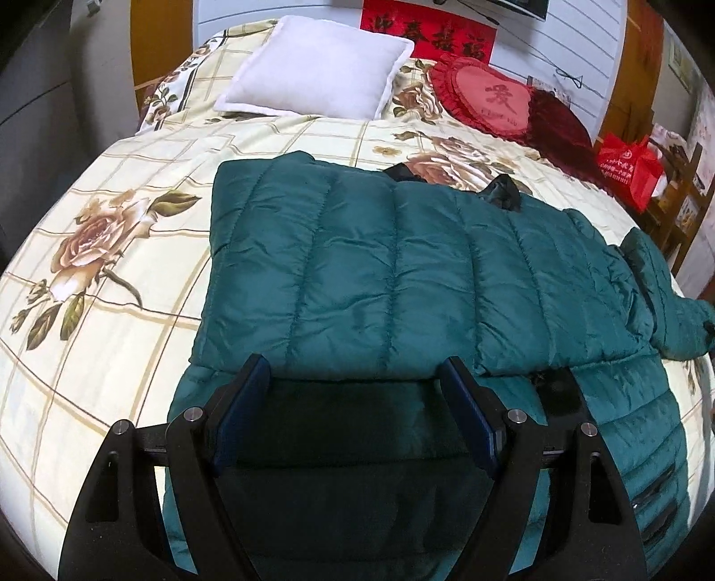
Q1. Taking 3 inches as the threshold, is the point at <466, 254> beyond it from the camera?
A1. yes

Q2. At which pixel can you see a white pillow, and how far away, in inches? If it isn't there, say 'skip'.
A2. <313, 67>, 19 inches

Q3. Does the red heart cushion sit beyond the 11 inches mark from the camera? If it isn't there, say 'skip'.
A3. yes

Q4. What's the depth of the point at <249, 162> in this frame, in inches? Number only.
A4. 7

